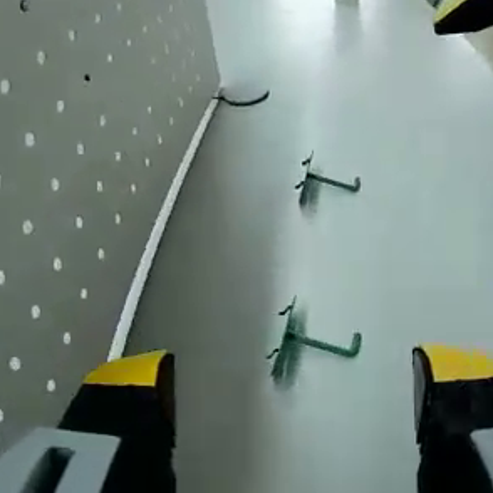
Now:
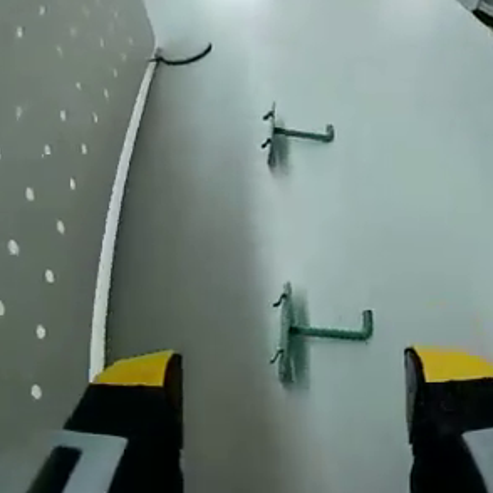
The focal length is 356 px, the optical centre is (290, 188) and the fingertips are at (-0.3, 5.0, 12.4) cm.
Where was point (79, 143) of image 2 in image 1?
[130, 181]
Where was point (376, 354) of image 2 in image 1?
[361, 369]
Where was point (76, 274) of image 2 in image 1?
[106, 292]
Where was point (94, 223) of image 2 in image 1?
[133, 253]
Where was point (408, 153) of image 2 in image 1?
[424, 209]
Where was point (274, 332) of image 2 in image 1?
[274, 337]
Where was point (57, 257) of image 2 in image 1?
[92, 276]
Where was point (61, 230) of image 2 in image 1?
[101, 256]
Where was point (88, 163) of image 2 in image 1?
[135, 199]
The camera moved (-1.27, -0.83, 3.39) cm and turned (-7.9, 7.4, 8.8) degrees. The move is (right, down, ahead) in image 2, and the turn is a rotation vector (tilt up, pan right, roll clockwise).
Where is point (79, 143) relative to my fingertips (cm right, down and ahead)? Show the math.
In image 1: (130, 181)
Lens distortion: too large to triangulate
Depth ≈ 17.1 cm
Right of the camera ≈ -11.6 cm
Down from the camera ≈ -2.5 cm
Offset = (right, down, depth) - fingertips = (-11.6, -2.5, 17.1) - (-0.3, 5.0, 12.4) = (-11.3, -7.5, 4.7) cm
Between the fingers? no
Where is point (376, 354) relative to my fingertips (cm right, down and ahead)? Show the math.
In image 1: (361, 369)
Lens distortion: too large to triangulate
Depth ≈ 14.7 cm
Right of the camera ≈ 4.0 cm
Down from the camera ≈ 7.6 cm
Offset = (right, down, depth) - fingertips = (4.0, 7.6, 14.7) - (-0.3, 5.0, 12.4) = (4.3, 2.6, 2.3) cm
Between the fingers? no
